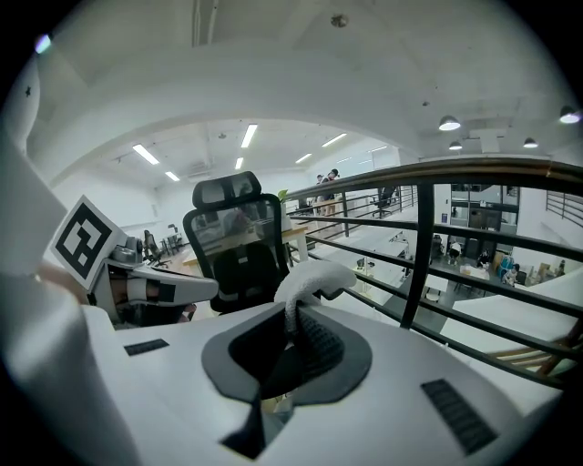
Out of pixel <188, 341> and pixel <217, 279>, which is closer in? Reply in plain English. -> Looks like pixel <188, 341>.
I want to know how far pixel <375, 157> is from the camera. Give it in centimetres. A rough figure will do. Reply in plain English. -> Roughly 395 cm from the viewpoint.
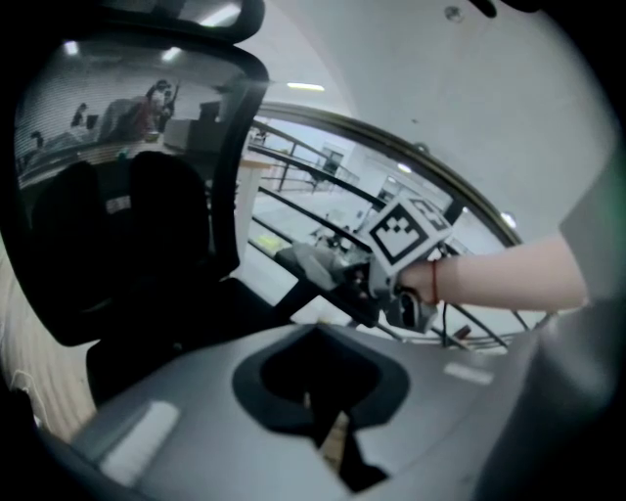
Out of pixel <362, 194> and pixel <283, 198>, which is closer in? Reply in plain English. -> Looks like pixel <362, 194>.
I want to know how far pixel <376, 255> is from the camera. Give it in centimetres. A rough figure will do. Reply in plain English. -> Roughly 17 cm from the viewpoint.
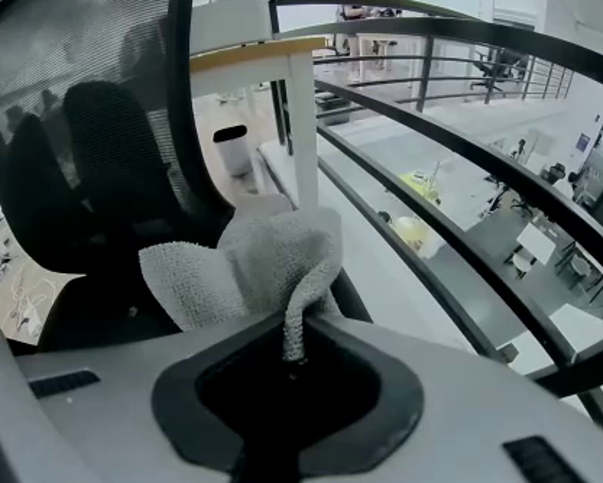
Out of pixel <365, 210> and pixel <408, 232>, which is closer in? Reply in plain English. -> Looks like pixel <365, 210>.
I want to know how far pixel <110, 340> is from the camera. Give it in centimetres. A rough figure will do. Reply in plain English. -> Roughly 29 cm from the viewpoint.
